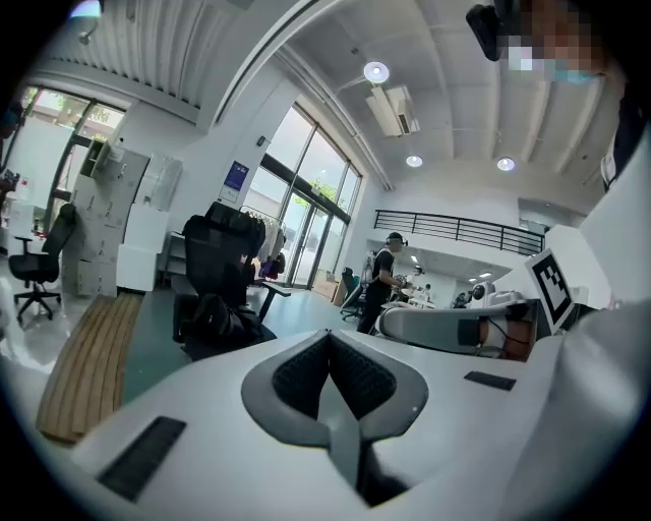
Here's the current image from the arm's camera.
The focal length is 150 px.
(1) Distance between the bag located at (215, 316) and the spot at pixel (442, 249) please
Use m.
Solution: 5.77
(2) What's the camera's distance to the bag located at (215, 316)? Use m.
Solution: 0.66
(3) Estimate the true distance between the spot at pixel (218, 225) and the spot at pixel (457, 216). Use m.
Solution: 6.18
